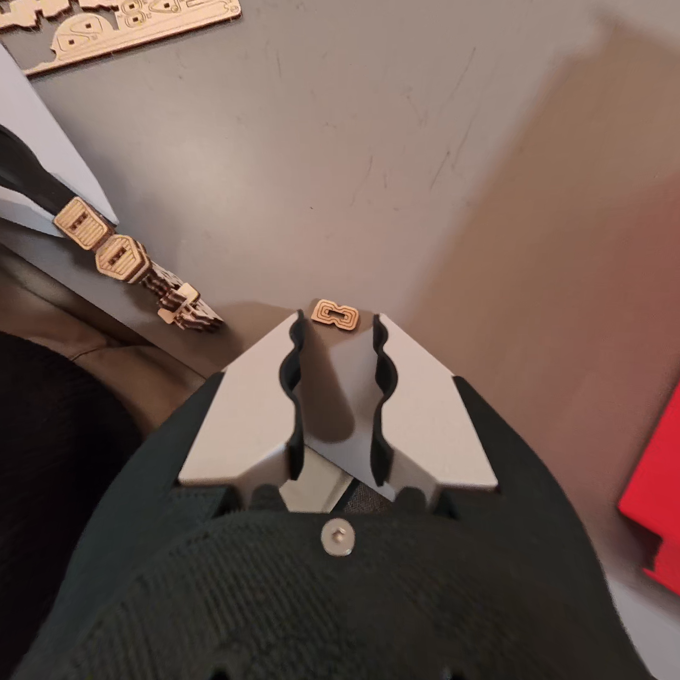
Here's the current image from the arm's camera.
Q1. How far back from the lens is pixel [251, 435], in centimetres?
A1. Roughly 7.2 centimetres.

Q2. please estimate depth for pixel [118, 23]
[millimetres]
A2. Roughly 174 millimetres.

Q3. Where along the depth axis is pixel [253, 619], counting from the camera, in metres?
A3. Roughly 0.041 metres.

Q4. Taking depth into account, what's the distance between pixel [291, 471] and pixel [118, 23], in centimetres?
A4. Roughly 27.7 centimetres.

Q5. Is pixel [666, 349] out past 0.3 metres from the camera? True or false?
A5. False.

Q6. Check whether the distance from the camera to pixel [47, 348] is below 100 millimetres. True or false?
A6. False.

